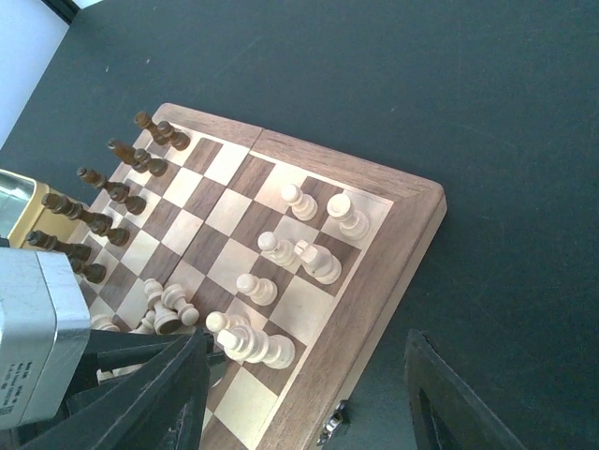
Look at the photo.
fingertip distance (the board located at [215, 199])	196 millimetres
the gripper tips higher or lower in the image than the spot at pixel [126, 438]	higher
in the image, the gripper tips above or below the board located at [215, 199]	below
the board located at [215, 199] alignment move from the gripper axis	66 millimetres left, 30 millimetres down
